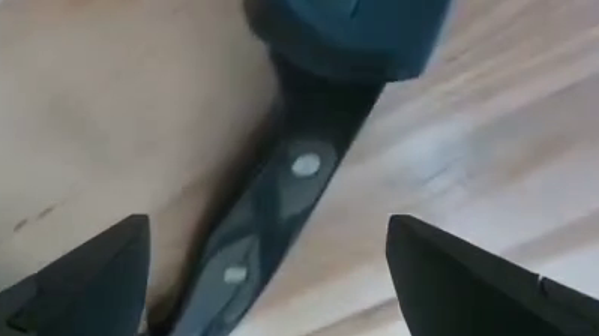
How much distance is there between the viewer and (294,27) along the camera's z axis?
8.8 cm

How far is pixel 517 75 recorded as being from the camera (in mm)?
124

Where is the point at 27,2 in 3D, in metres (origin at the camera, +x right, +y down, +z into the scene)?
(-0.053, -0.033, 0.088)

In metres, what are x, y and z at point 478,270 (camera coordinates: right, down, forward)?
(0.028, 0.016, 0.082)

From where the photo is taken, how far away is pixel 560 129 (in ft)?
0.455

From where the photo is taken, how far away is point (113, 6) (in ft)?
0.303

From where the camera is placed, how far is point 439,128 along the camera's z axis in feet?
0.427

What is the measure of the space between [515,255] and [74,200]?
0.141 meters

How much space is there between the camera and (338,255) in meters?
0.156

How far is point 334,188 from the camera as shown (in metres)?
0.137

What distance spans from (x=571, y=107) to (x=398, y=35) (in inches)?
2.70

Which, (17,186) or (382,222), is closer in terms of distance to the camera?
(17,186)

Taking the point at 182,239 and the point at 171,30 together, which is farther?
the point at 182,239

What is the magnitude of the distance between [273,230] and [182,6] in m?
0.058

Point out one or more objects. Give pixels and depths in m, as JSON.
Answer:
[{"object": "black knife", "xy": [260, 230], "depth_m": 0.124}]

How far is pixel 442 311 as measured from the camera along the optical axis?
3.50 inches

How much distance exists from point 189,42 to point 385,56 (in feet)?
0.133

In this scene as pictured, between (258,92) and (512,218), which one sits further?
(512,218)
